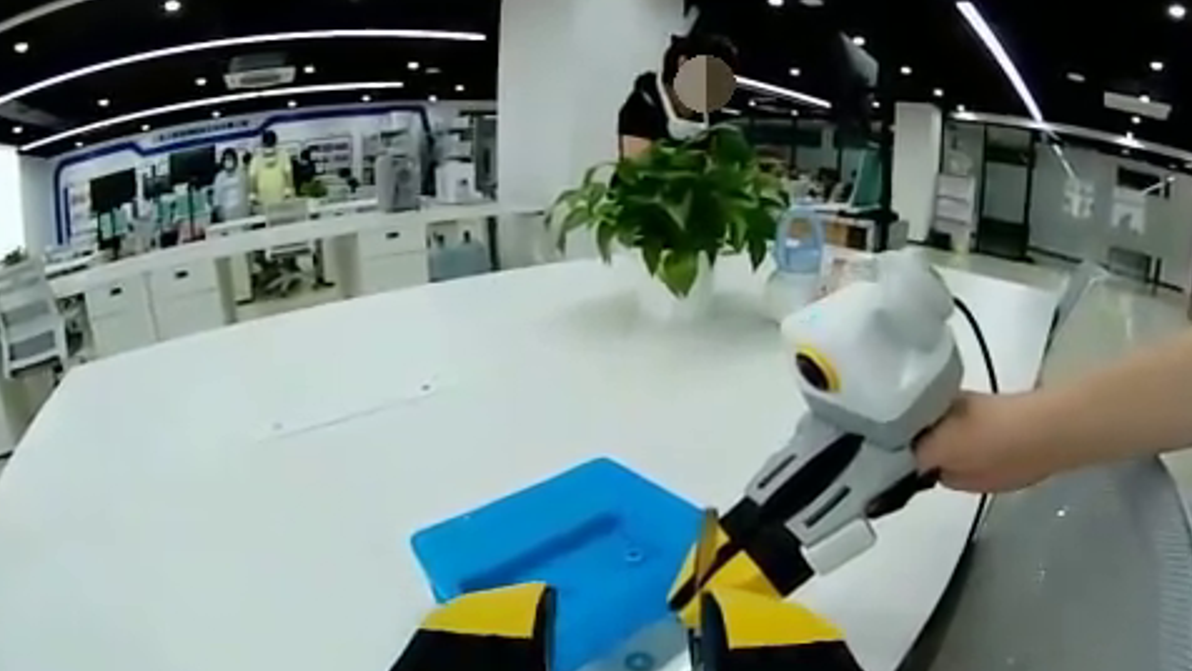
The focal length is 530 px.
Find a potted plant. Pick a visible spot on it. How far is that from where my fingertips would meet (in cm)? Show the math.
Where the fingertips would meet: at (652, 579), depth ≈ 11.6 cm
Potted plant: at (682, 206), depth ≈ 75.7 cm
Forward = object depth - fingertip depth = 75.7 - 11.6 = 64.1 cm
Right of the fingertips ≈ 6.2 cm
Down from the fingertips ≈ -24.3 cm
Distance = √(forward² + right² + down²) = √(64.1² + 6.2² + (-24.3)²) = 68.8 cm
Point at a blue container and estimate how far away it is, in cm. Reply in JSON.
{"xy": [602, 534], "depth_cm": 38.3}
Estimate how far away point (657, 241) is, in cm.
82.7
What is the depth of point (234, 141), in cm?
424.8
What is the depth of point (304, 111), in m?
4.604
